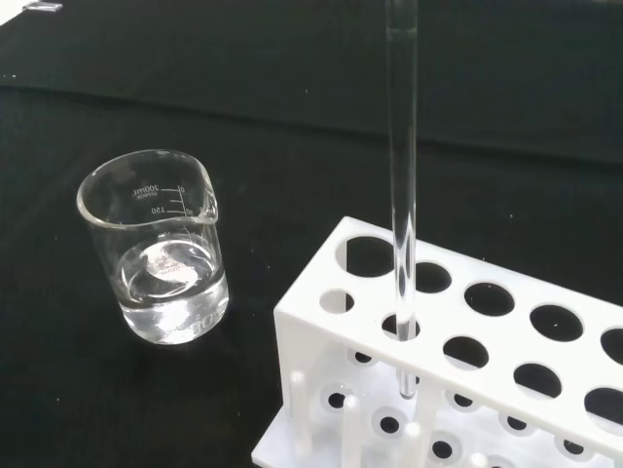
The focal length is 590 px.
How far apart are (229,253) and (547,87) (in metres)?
0.355

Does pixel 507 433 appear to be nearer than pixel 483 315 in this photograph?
No

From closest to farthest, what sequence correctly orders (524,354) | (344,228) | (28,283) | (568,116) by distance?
(524,354) < (344,228) < (28,283) < (568,116)

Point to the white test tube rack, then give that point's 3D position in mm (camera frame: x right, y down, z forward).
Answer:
(458, 370), at (56, 53, 235)

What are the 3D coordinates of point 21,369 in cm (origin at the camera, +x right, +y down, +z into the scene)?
(-17.1, 7.8, 35.1)

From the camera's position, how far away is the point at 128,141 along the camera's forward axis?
1.706ft

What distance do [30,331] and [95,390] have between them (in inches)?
2.67

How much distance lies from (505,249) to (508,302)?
0.483ft

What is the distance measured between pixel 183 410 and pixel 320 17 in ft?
1.694

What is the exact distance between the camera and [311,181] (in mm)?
474

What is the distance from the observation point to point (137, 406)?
13.03 inches

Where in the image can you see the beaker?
(161, 250)

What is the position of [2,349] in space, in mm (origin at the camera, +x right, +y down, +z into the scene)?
(-188, 69, 362)

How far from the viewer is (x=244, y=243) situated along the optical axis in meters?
0.424

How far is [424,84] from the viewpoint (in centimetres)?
58.0

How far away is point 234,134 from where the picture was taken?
0.526m

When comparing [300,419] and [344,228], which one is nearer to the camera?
[300,419]

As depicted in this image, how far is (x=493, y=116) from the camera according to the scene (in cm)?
53.5

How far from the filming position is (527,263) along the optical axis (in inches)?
15.87
